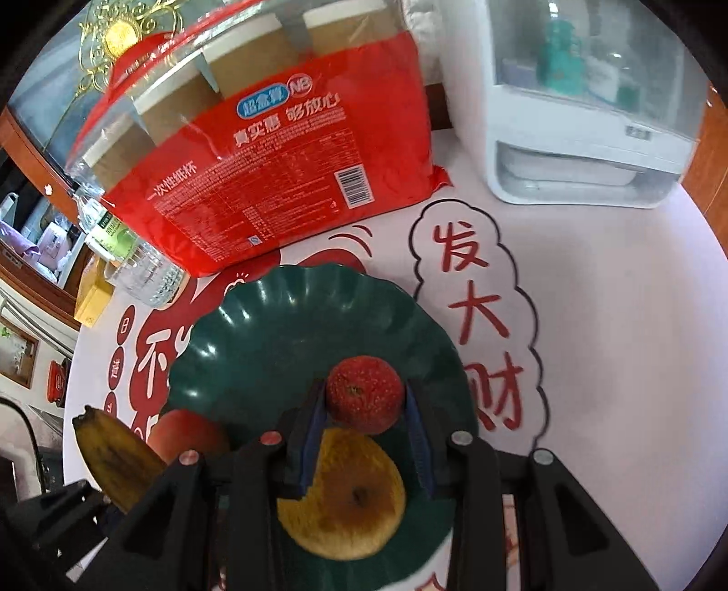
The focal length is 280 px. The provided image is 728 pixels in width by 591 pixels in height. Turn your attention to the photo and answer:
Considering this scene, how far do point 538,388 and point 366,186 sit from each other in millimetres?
194

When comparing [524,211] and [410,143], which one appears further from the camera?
[524,211]

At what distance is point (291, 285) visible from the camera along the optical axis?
202 millimetres

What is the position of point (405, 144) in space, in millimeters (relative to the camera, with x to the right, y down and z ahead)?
(30, -126, 178)

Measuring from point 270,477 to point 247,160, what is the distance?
187 millimetres

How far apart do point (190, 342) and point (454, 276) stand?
22.4 cm

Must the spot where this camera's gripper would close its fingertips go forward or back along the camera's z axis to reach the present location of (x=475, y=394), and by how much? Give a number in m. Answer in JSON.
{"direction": "forward", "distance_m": 0.029}

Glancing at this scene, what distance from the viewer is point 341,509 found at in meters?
0.10

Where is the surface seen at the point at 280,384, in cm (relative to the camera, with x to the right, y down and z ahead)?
(-6.0, 5.1, 18.6)

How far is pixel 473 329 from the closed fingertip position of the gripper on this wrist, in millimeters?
90

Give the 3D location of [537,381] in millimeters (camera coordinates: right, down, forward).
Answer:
(110, 44, 149)

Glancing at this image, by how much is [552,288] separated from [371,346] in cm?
14.0

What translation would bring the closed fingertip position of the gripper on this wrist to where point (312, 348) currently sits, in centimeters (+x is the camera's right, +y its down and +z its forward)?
(-3.7, -1.2, 5.9)

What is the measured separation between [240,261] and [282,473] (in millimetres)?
236

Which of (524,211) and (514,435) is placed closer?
(514,435)

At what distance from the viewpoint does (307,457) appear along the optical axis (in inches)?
2.97

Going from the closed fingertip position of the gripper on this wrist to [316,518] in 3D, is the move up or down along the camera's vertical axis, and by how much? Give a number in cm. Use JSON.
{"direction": "down", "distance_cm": 5.1}

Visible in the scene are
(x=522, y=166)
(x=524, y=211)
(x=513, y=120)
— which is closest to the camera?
(x=513, y=120)

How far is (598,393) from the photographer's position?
131mm

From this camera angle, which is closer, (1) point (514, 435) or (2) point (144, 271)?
(1) point (514, 435)

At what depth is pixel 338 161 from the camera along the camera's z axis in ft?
0.59

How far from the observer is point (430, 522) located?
0.11 metres

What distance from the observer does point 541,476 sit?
5.5cm

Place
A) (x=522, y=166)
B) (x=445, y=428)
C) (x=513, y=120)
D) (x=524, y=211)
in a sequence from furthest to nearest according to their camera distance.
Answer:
1. (x=524, y=211)
2. (x=522, y=166)
3. (x=513, y=120)
4. (x=445, y=428)

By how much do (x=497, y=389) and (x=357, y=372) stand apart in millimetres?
100

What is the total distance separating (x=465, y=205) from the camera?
22.3cm

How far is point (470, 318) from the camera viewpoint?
0.18 m
